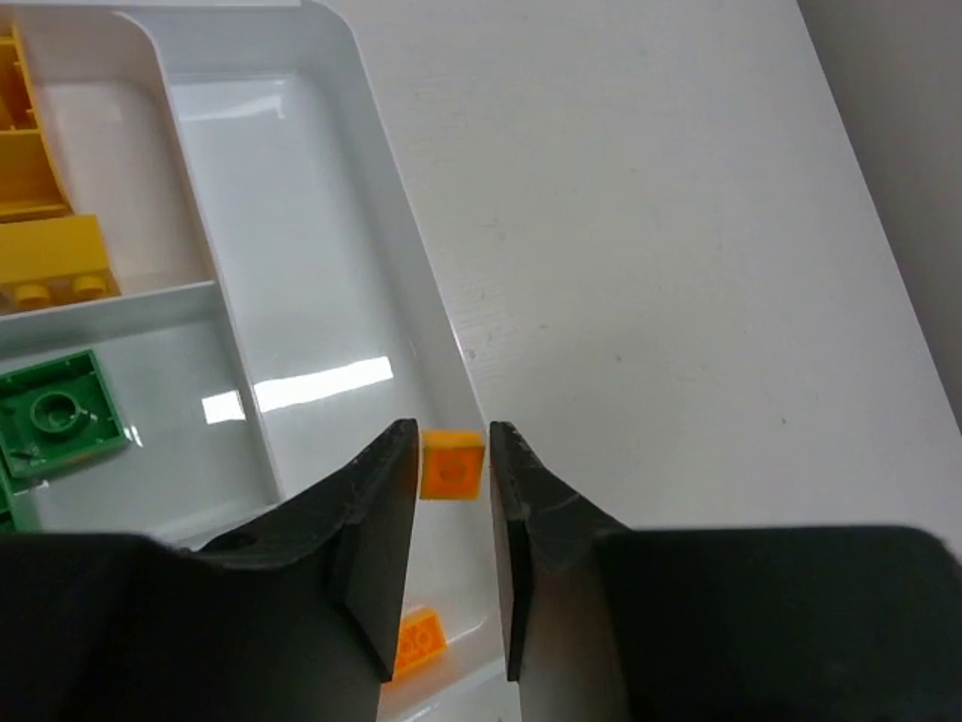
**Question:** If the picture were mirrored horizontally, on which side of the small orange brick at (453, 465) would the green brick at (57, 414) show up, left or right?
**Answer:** Right

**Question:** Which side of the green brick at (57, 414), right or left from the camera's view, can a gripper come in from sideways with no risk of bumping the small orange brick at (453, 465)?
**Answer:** Left

